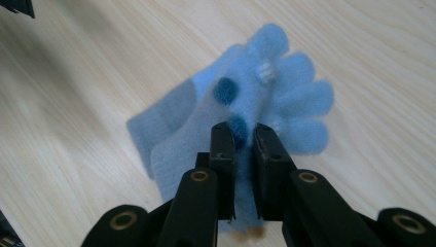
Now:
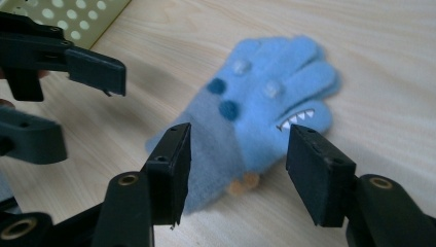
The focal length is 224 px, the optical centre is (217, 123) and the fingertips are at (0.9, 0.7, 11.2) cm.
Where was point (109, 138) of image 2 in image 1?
[71, 89]
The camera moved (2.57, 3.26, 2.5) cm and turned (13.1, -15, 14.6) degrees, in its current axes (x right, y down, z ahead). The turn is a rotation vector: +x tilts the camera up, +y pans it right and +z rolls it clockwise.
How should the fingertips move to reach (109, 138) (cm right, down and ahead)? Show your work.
In image 1: (71, 89)
Lens distortion: small
With the camera's turn undone = (71, 89) rotated by (-13.1, 15, -14.6) degrees = (145, 168)
Parallax in x = 145 - 109 = 36 px
Pixels from centre = 145 - 217 = -72 px
Depth = (focal length × move right - pixels from centre × move ahead) / parallax = (224 × 2.57 - (-72) × 2.5) / 36 = (575.68 - (-180)) / 36 = 755.68 / 36 = 21.0 cm
Right of the camera = (x - centre x) × depth / focal length = (109 - 217) × 21.0 / 224 = -10.1 cm
Down from the camera = (y - centre y) × depth / focal length = (138 - 123) × 21.0 / 224 = 1.4 cm
From the fingertips = (right, down, depth) - fingertips = (-10.1, 1.4, 21.0) - (0.9, 0.7, 11.2) = (-11.0, 0.7, 9.8) cm
Would the fingertips close on that exact spot? no
